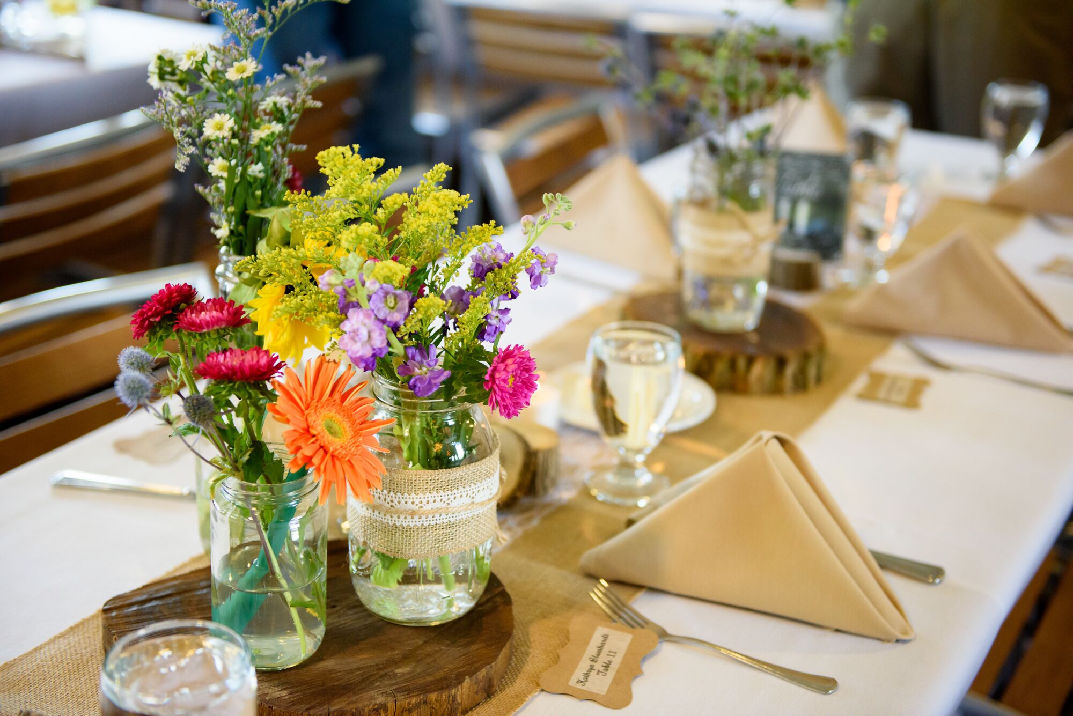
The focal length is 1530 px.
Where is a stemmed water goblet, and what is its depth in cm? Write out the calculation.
Pixel: (632, 404)
Edges: (625, 503), (638, 320)
Span in the image = sqrt((638 - 625)^2 + (503 - 320)^2) = 183 px
Real span: about 15.8 cm
Depth = focal length * real span / span in the image = 1530 * 15.8 / 183 = 132.1 cm
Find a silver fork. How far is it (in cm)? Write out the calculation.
Pixel: (642, 622)
Edges: (589, 594), (833, 691)
Span in the image = sqrt((833 - 589)^2 + (691 - 594)^2) = 263 px
Real span: about 20.0 cm
Depth = focal length * real span / span in the image = 1530 * 20.0 / 263 = 116.3 cm
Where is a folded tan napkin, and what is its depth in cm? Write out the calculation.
Pixel: (757, 545)
Edges: (593, 548), (893, 593)
Span in the image = sqrt((893 - 593)^2 + (593 - 548)^2) = 303 px
Real span: about 23.3 cm
Depth = focal length * real span / span in the image = 1530 * 23.3 / 303 = 117.7 cm
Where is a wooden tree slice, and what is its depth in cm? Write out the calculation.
Pixel: (744, 354)
Edges: (624, 313), (822, 367)
Span in the image = sqrt((822 - 624)^2 + (367 - 313)^2) = 205 px
Real span: about 21.2 cm
Depth = focal length * real span / span in the image = 1530 * 21.2 / 205 = 158.2 cm
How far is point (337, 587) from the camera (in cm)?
113.9
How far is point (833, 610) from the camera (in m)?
1.149
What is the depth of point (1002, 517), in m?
1.330
